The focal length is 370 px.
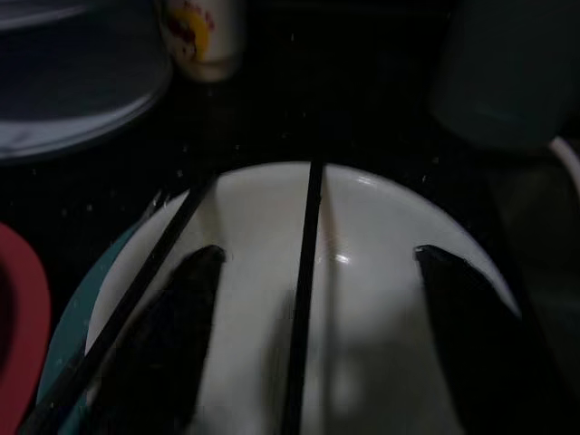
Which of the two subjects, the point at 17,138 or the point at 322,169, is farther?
the point at 17,138

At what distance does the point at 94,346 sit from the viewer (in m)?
0.107

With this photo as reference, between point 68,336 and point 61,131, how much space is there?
0.567ft

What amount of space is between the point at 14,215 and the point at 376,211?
0.713 ft

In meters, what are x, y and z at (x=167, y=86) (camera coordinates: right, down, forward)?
(-0.112, -0.113, 0.326)

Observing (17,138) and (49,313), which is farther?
(17,138)

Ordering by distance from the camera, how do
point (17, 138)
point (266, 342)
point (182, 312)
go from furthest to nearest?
1. point (17, 138)
2. point (266, 342)
3. point (182, 312)

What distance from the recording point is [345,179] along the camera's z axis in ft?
0.586

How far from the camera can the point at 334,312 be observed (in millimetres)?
182

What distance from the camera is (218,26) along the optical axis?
0.989ft

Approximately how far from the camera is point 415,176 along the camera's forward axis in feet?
0.904

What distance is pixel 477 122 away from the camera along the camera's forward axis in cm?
28.0

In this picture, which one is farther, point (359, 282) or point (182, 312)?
point (359, 282)

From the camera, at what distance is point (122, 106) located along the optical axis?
290 millimetres

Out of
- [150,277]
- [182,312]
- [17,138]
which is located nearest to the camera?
[182,312]

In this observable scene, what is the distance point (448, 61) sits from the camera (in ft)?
0.972

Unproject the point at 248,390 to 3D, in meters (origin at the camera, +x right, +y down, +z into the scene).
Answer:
(-0.019, 0.076, 0.158)

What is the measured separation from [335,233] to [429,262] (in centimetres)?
9.0

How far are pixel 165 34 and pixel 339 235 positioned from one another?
243 millimetres

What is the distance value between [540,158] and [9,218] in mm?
387

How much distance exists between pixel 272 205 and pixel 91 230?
118 mm

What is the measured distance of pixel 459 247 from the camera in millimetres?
153

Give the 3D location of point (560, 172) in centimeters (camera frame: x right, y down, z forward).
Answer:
(22.3, -3.4, 30.6)
